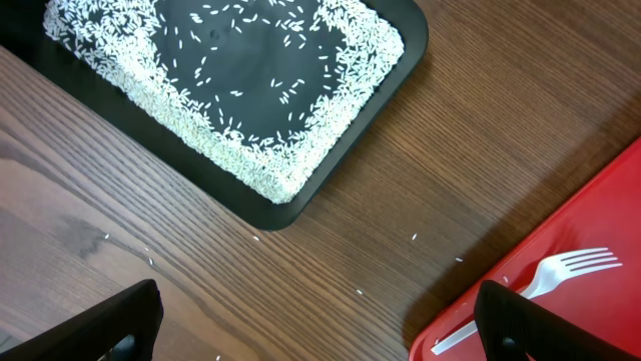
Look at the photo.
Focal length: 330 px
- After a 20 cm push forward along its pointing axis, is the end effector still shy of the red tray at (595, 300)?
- no
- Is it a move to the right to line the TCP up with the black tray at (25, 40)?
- no
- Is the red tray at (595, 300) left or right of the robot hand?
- Right for the red tray at (595, 300).
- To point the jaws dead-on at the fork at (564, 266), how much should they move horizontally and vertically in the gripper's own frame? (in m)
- In the tool frame, pointing the fingers straight at the fork at (564, 266) calls for a shift of 0.201 m to the right and 0.108 m down.
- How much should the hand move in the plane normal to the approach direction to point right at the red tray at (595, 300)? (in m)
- The in-plane displacement from the gripper axis to the red tray at (595, 300) amounts to 0.234 m to the right and 0.139 m down.
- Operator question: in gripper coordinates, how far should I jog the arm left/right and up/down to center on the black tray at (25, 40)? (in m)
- Go 0.228 m to the left and 0.060 m up.
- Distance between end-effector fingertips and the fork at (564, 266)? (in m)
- Roughly 0.267 m.
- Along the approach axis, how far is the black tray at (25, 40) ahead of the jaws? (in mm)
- Approximately 201 mm.
